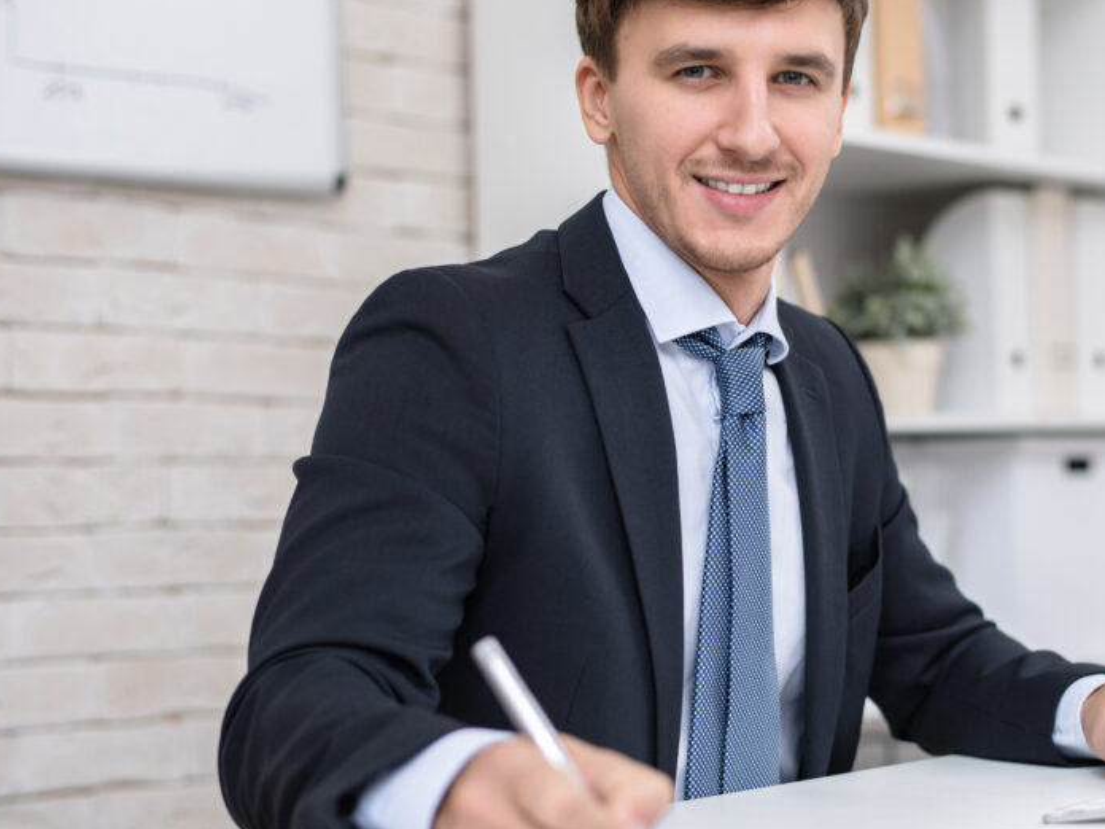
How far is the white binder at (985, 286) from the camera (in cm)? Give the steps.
Endpoints: (976, 193), (981, 412)
Physical size ≈ 36.0 cm
Size in pixels = √((981 − 976)² + (412 − 193)²) = 219 px
Focal length ≈ 1770 px
Depth = focal length × physical size ÷ size in pixels = 1770 × 36.0 ÷ 219 = 291.0 cm
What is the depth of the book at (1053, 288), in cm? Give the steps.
Endpoints: (1047, 187), (1056, 416)
Physical size ≈ 38.8 cm
Size in pixels = √((1056 − 1047)² + (416 − 187)²) = 229 px
Depth = focal length × physical size ÷ size in pixels = 1770 × 38.8 ÷ 229 = 299.9 cm
